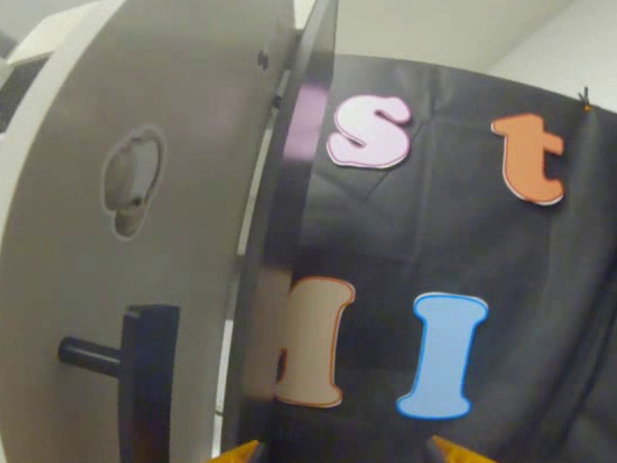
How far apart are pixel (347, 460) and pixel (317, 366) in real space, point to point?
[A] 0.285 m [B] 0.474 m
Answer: A
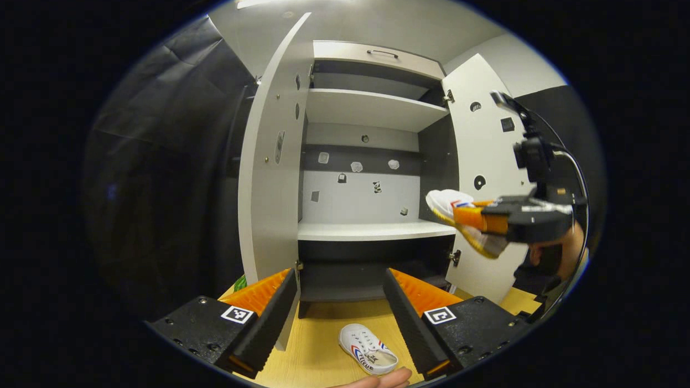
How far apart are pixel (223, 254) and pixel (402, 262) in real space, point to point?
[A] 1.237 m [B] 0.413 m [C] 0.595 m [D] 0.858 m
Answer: D
